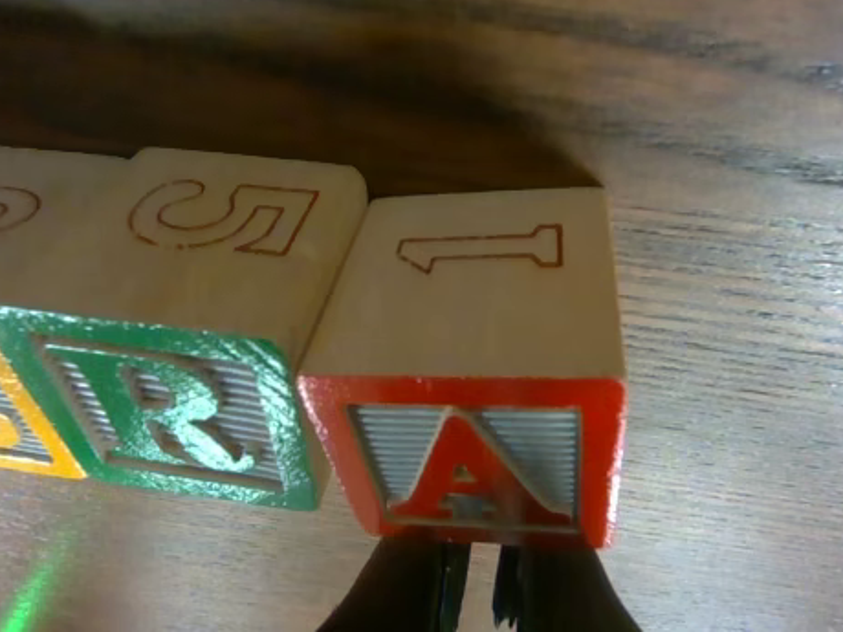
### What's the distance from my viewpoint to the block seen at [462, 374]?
2.1 inches

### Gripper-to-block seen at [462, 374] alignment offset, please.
0.1 inches right and 1.7 inches up

